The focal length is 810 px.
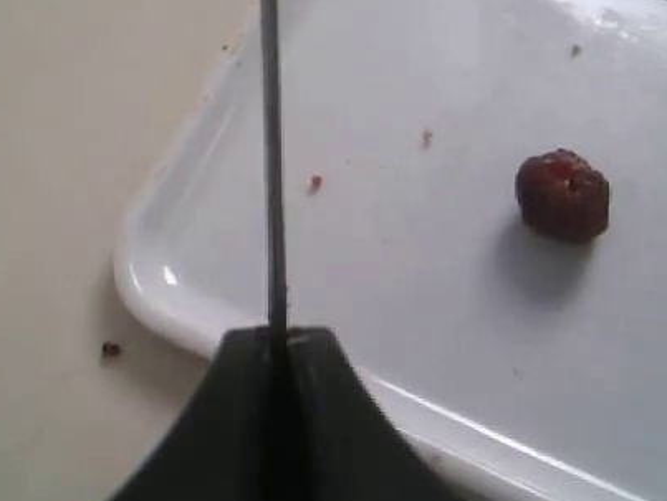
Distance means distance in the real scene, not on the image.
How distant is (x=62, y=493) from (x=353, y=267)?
106 mm

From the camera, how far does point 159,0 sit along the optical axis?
307 mm

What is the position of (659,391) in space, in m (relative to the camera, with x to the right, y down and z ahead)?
(0.085, 0.036, 0.228)

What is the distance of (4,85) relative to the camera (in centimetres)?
29.9

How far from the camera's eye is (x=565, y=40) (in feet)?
0.903

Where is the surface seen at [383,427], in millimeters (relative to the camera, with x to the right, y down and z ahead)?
(5, 19, 90)

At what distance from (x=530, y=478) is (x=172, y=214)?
131mm

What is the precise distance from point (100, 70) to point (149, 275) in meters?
0.092

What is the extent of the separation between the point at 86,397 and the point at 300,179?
9.5 cm

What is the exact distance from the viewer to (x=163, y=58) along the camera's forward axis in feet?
0.968

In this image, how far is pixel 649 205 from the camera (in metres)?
0.248

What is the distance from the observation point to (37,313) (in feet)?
0.852

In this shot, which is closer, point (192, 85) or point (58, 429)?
point (58, 429)

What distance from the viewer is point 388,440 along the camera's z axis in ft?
0.288

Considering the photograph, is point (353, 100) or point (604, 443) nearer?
point (604, 443)

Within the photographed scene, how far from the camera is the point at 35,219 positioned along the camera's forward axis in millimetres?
273

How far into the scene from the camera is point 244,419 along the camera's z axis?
9.0 centimetres

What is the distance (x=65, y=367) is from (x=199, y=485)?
0.188m

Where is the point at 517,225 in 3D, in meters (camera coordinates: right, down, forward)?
(0.055, -0.008, 0.250)

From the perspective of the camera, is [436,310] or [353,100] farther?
[353,100]

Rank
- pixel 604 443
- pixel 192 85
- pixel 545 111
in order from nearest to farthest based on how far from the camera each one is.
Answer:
1. pixel 604 443
2. pixel 545 111
3. pixel 192 85

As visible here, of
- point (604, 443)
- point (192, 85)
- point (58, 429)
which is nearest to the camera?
point (604, 443)

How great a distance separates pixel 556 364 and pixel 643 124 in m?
0.082
